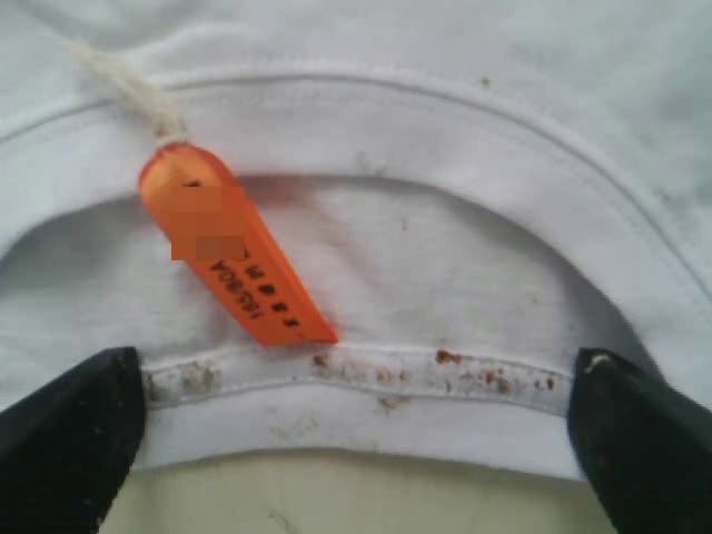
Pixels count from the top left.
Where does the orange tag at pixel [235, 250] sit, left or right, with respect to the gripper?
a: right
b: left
b

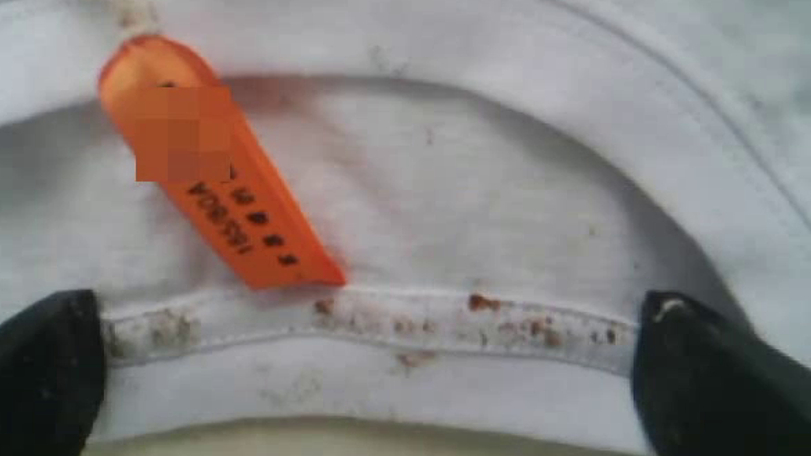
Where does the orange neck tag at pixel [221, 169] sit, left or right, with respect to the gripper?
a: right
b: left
b

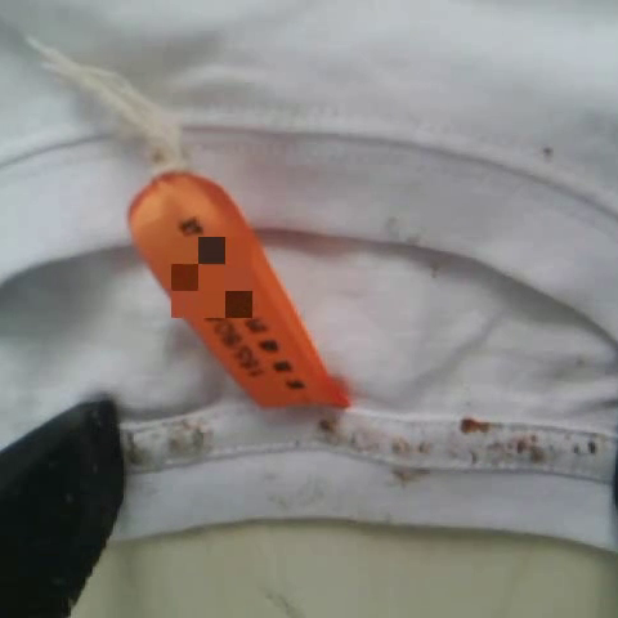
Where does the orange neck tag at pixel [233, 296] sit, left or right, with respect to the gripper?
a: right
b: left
b

